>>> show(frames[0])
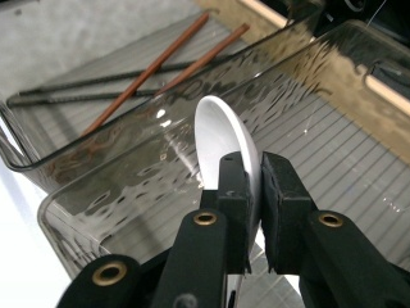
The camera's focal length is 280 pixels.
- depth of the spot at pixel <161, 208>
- 216 mm, roughly.
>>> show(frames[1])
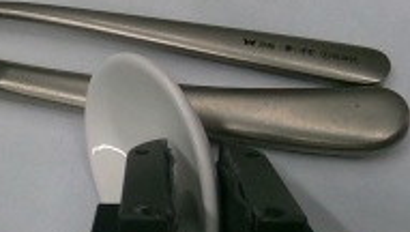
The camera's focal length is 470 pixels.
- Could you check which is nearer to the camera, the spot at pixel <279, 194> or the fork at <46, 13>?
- The spot at pixel <279, 194> is nearer the lens.
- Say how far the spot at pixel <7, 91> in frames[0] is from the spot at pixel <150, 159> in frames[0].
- My estimate is 184 mm.
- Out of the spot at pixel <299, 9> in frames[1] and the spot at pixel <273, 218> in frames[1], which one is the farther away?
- It would be the spot at pixel <299, 9> in frames[1].
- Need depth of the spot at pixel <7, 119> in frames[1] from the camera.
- It's 126 mm away.
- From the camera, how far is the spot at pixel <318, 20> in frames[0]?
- About 237 mm from the camera.
